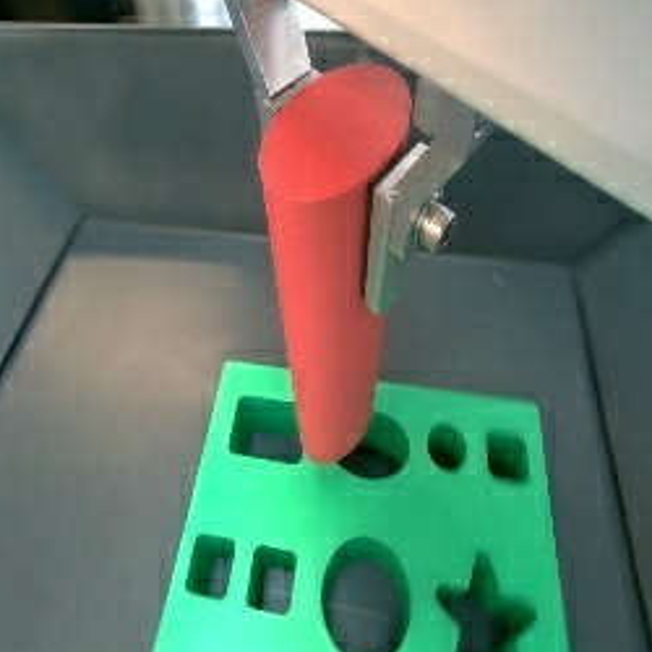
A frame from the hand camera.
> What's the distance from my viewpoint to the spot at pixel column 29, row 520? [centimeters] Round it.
31 centimeters, roughly.
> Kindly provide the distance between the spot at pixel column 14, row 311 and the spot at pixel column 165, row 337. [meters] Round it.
Straight line: 0.16 meters.
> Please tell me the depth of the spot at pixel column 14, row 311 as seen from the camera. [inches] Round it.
Close to 16 inches.
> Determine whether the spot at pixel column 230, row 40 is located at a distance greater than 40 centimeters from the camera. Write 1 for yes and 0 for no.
0
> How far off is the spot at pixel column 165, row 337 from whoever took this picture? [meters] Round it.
Approximately 0.39 meters.
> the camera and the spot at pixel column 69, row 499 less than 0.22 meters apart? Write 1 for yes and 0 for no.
0
